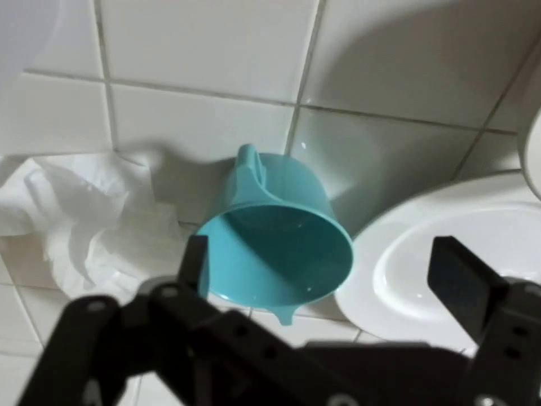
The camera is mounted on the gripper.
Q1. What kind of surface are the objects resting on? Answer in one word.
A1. Tile

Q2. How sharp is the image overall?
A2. It is a bit soft, and the gripper in the foreground is blurry.

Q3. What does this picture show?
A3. A black gripper reaches toward a teal cup lying on its side, with a crumpled white tissue or cloth on the left and a white plate on the right.

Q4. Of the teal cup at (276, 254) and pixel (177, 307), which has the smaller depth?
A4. Pixel (177, 307).

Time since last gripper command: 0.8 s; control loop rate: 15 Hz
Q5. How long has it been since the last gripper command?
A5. It has been 0.8 s since the last gripper command.

